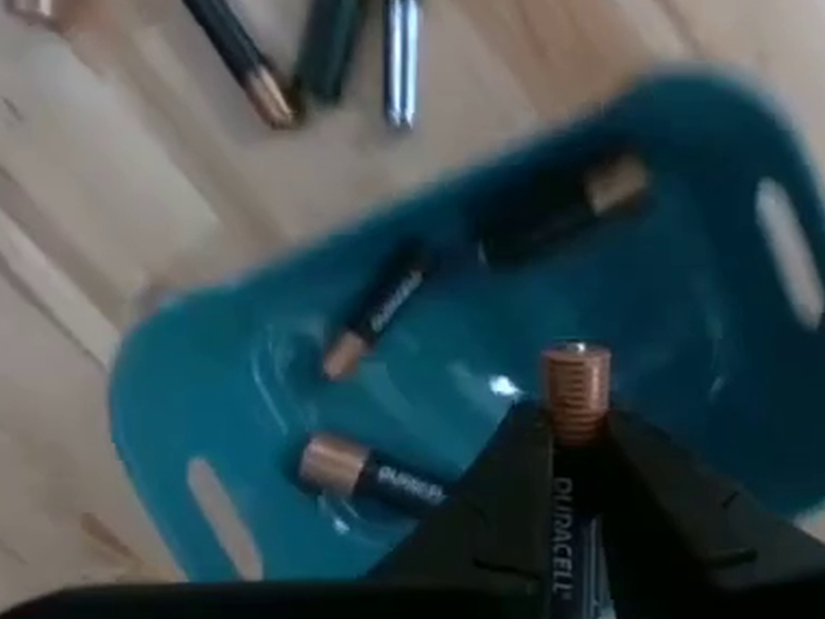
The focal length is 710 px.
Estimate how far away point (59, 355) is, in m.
0.20
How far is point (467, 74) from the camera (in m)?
0.20
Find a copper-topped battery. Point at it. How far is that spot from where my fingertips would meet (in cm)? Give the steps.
Where the fingertips would meet: pixel (578, 435), depth ~ 10.9 cm
Copper-topped battery: pixel (572, 426), depth ~ 9.7 cm
Forward = object depth - fingertip depth = 9.7 - 10.9 = -1.2 cm
Right of the fingertips ~ -0.2 cm
Down from the fingertips ~ -0.3 cm
Total distance = sqrt(forward**2 + right**2 + down**2) = sqrt((-1.2)**2 + (-0.2)**2 + (-0.3)**2) = 1.3 cm
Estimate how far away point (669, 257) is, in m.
0.20
